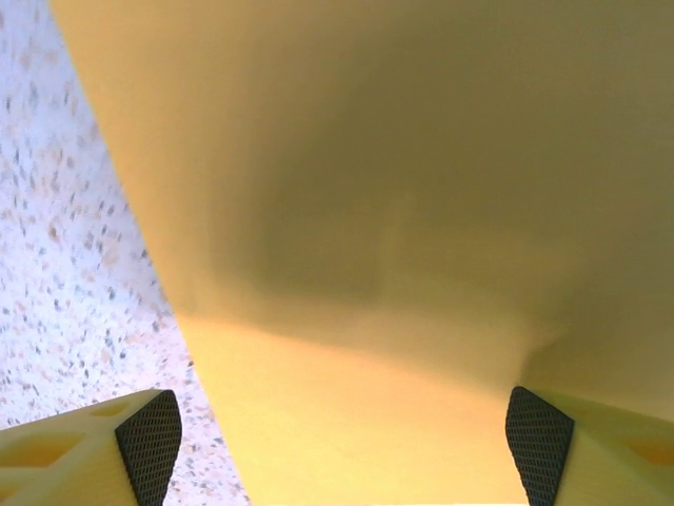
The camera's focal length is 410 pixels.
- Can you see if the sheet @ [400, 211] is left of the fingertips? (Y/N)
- N.
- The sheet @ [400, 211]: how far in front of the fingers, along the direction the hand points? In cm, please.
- About 2.1 cm.
